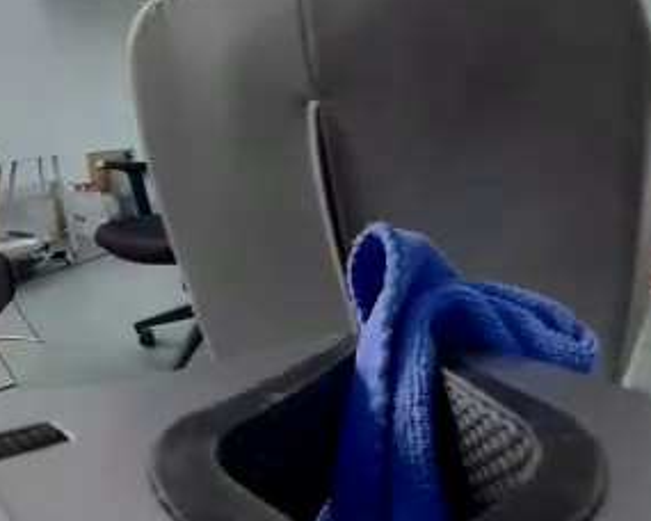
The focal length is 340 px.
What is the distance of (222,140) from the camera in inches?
7.99

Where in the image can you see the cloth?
[394, 460]

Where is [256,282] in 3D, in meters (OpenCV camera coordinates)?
(-0.051, 0.017, 0.266)

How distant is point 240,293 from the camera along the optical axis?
0.284 metres

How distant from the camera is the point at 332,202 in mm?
192

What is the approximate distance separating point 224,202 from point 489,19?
194mm

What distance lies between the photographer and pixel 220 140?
20.4 centimetres

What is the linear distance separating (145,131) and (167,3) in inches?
3.72

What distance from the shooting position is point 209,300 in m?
0.314

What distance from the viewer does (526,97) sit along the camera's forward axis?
119 millimetres

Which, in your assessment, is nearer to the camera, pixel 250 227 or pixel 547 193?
pixel 547 193

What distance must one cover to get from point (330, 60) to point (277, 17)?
3.6 cm

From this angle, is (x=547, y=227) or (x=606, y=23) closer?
(x=606, y=23)

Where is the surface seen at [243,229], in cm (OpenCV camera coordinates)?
(-5.6, -2.0, 24.0)

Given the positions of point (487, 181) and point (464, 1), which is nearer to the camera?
point (464, 1)

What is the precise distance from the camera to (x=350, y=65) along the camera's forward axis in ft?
0.468

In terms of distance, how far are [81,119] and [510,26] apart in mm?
4428

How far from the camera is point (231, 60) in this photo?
168 millimetres
